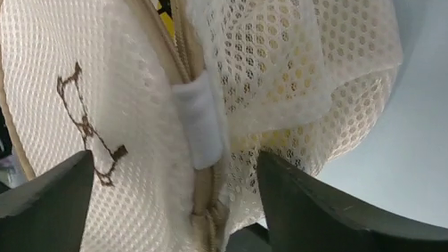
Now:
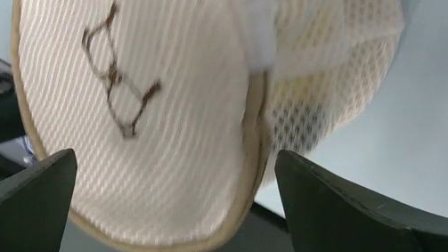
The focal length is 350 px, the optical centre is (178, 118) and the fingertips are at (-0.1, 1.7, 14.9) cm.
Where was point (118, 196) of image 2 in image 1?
[101, 235]
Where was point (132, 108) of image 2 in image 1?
[106, 159]
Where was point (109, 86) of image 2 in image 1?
[84, 134]
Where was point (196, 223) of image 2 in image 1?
out of view
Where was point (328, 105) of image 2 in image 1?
[313, 147]
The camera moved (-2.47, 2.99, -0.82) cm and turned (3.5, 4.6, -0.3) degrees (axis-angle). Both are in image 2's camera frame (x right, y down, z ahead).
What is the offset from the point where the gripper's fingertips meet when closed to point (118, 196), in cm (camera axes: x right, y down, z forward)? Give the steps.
Match in image 1: (101, 235)
Lens distortion: small
Corrected for the turn = (101, 235) rotated by (-3.5, -4.6, 0.3) degrees = (68, 262)
Parallax in y = 262 - 196 = 66 px
Pixels from centre = 262 - 118 = 144 px
Depth = (focal length * move down - pixels from centre * move ahead) / parallax = (350 * 2.99 - 144 * (-0.82)) / 66 = (1046.5 - (-118.08)) / 66 = 1164.58 / 66 = 17.6 cm
Right of the camera = (x - centre x) * depth / focal length = (118 - 178) * 17.6 / 350 = -3.0 cm
Down from the camera = (y - centre y) * depth / focal length = (196 - 118) * 17.6 / 350 = 3.9 cm
Offset = (right, down, depth) - fingertips = (-3.0, 3.9, 17.6) - (-0.1, 1.7, 14.9) = (-2.9, 2.2, 2.7) cm
Between the fingers? no
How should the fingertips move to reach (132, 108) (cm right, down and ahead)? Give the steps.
Match in image 1: (106, 159)
Lens distortion: small
Corrected for the turn = (106, 159) rotated by (-3.5, -4.6, 0.3) degrees = (75, 181)
Parallax in y = 181 - 108 = 73 px
Pixels from centre = 181 - 118 = 63 px
Depth = (focal length * move down - pixels from centre * move ahead) / parallax = (350 * 2.99 - 63 * (-0.82)) / 73 = (1046.5 - (-51.66)) / 73 = 1098.16 / 73 = 15.0 cm
Right of the camera = (x - centre x) * depth / focal length = (132 - 178) * 15.0 / 350 = -2.0 cm
Down from the camera = (y - centre y) * depth / focal length = (108 - 118) * 15.0 / 350 = -0.4 cm
Offset = (right, down, depth) - fingertips = (-2.0, -0.4, 15.0) - (-0.1, 1.7, 14.9) = (-1.9, -2.1, 0.1) cm
Between the fingers? no
